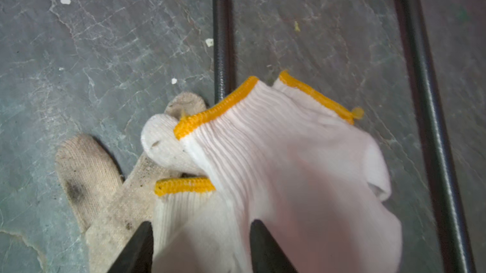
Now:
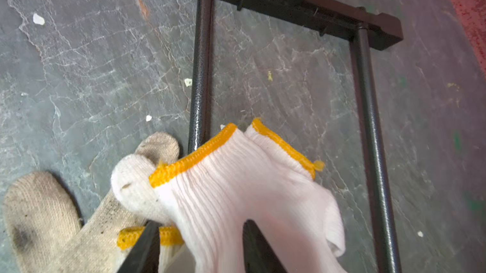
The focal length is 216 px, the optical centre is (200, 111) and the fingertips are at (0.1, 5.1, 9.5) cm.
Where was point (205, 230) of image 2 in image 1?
[233, 175]
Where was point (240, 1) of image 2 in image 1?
out of view
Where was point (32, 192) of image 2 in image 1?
[77, 151]
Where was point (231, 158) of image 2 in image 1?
[254, 108]
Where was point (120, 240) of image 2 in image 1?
[157, 188]
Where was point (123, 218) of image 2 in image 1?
[159, 173]
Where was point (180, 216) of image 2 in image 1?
[207, 163]
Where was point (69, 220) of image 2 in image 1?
[112, 176]
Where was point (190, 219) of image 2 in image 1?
[217, 165]
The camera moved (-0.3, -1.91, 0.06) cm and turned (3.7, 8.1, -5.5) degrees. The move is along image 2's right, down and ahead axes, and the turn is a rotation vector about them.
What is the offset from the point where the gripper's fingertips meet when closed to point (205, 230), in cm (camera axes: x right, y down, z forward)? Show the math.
In image 1: (233, 175)
Lens distortion: small, but non-square pixels can throw off triangulation
Depth by eye ≈ 10.9 cm
Right of the camera ≈ 0.2 cm
Down from the camera ≈ 5.6 cm
Offset = (right, down, depth) − fingertips = (0.2, 5.6, 10.9) − (0.1, 5.1, 9.5) = (0.1, 0.5, 1.4) cm
If I closed now, would that point be between the fingertips? maybe
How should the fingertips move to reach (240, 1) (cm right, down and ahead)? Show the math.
In image 1: out of view, so can't triangulate
Depth by eye ≈ 20.8 cm
Right of the camera ≈ 3.8 cm
Down from the camera ≈ -10.0 cm
Offset = (right, down, depth) − fingertips = (3.8, -10.0, 20.8) − (0.1, 5.1, 9.5) = (3.7, -15.1, 11.3) cm
If I closed now, would that point be between the fingertips? no
